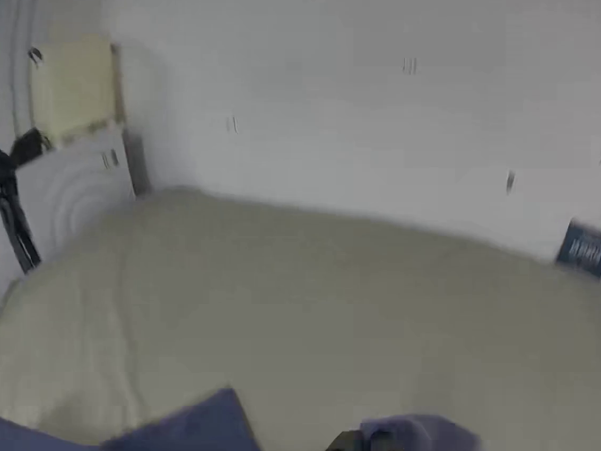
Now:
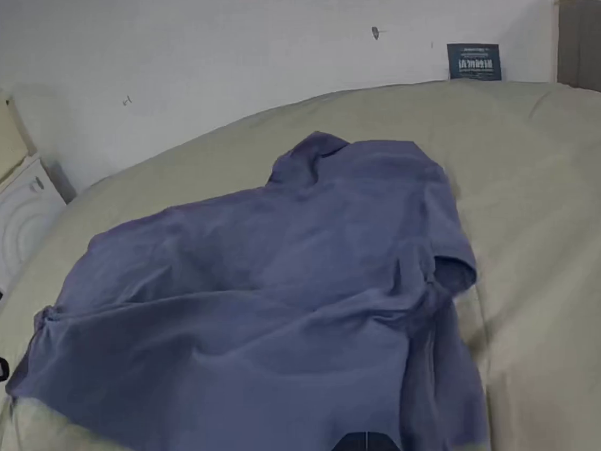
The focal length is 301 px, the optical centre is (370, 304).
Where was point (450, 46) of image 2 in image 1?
[572, 224]
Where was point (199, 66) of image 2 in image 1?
[319, 131]
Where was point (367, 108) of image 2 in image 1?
[480, 303]
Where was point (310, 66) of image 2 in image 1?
[431, 189]
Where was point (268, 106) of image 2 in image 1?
[373, 209]
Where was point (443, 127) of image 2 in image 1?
[548, 398]
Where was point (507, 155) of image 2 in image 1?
out of view
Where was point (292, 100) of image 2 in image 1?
[399, 215]
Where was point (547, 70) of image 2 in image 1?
out of view
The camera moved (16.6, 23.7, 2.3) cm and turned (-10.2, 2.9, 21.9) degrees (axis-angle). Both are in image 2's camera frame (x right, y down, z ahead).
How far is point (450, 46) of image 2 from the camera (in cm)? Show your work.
In image 1: (572, 224)
Lens distortion: too large to triangulate
Estimated depth ≈ 70.3 cm
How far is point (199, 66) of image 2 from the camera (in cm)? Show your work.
In image 1: (319, 131)
Lens distortion: too large to triangulate
Estimated depth ≈ 70.3 cm
